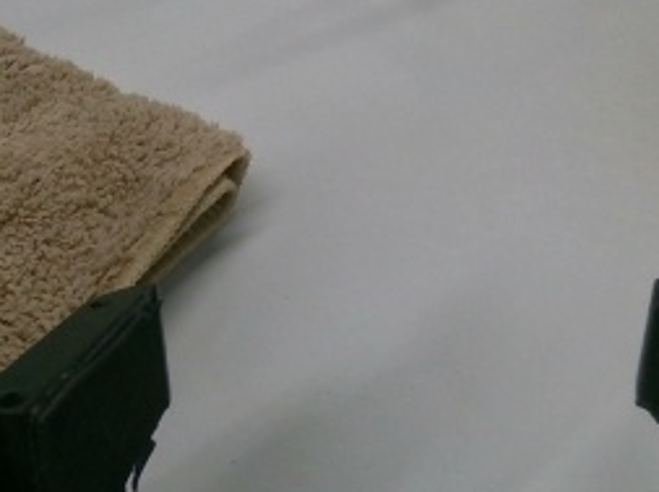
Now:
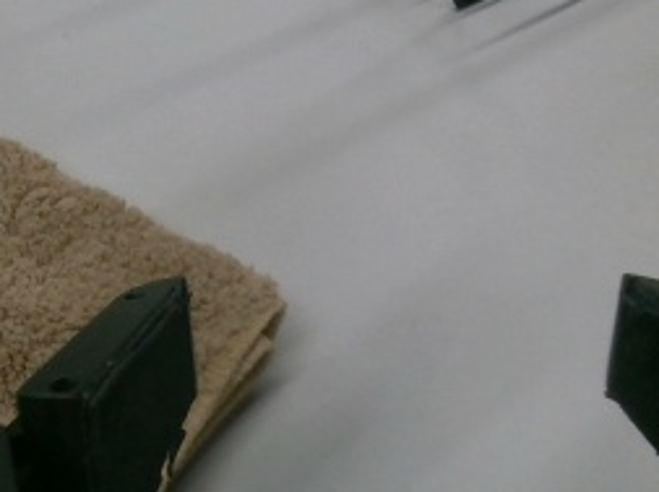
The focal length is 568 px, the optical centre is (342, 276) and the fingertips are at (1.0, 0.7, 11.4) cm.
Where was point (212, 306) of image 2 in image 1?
[178, 147]
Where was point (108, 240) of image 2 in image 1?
[75, 101]
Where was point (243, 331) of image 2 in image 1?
[208, 167]
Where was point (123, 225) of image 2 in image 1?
[91, 89]
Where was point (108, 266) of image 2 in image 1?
[75, 122]
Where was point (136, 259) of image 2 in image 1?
[104, 112]
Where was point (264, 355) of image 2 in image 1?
[228, 196]
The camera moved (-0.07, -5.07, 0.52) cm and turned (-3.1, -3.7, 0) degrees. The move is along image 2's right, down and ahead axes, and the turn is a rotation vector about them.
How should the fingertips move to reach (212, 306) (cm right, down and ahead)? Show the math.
Match in image 1: (178, 147)
Lens distortion: small
With the camera's turn undone = (178, 147) rotated by (3.1, 3.7, 0) degrees = (215, 117)
Parallax in y = 117 − 306 = -189 px
Pixels from centre = 117 − 276 = -159 px
Depth = (focal length × move down − pixels from centre × move ahead) / parallax = (568 × (-5.07) − (-159) × 0.52) / (-189) = (-2879.76 − (-82.68)) / (-189) = -2797.08 / (-189) = 14.8 cm
Right of the camera = (x − centre x) × depth / focal length = (212 − 342) × 14.8 / 568 = -3.4 cm
Down from the camera = (y − centre y) × depth / focal length = (306 − 276) × 14.8 / 568 = 0.8 cm
Offset = (right, down, depth) − fingertips = (-3.4, 0.8, 14.8) − (1.0, 0.7, 11.4) = (-4.4, 0.1, 3.4) cm
Between the fingers? no
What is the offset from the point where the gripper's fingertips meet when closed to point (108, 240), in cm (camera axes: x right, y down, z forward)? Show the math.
Match in image 1: (75, 101)
Lens distortion: small
With the camera's turn undone = (75, 101) rotated by (3.1, 3.7, 0) degrees = (114, 72)
Parallax in y = 72 − 240 = -168 px
Pixels from centre = 72 − 276 = -204 px
Depth = (focal length × move down − pixels from centre × move ahead) / parallax = (568 × (-5.07) − (-204) × 0.52) / (-168) = (-2879.76 − (-106.08)) / (-168) = -2773.68 / (-168) = 16.5 cm
Right of the camera = (x − centre x) × depth / focal length = (108 − 342) × 16.5 / 568 = -6.8 cm
Down from the camera = (y − centre y) × depth / focal length = (240 − 276) × 16.5 / 568 = -1.0 cm
Offset = (right, down, depth) − fingertips = (-6.8, -1.0, 16.5) − (1.0, 0.7, 11.4) = (-7.8, -1.7, 5.1) cm
Between the fingers? no
